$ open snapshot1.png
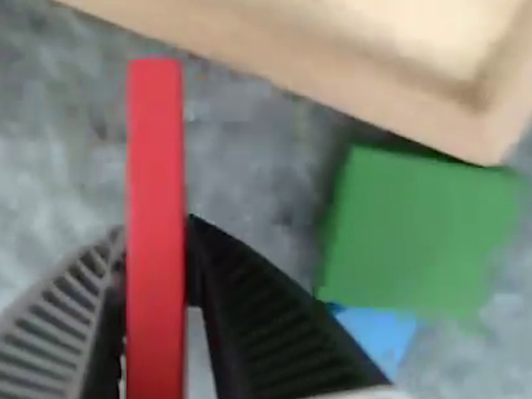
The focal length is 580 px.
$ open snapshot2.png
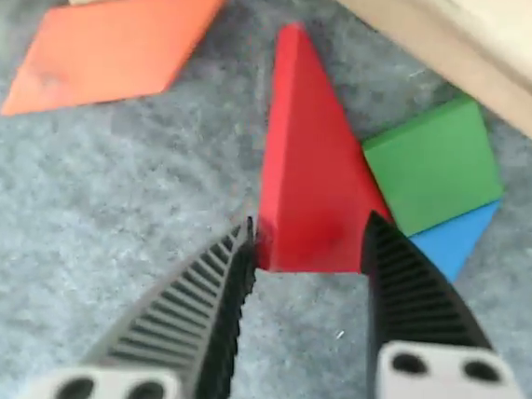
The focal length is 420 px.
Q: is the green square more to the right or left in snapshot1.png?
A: Right.
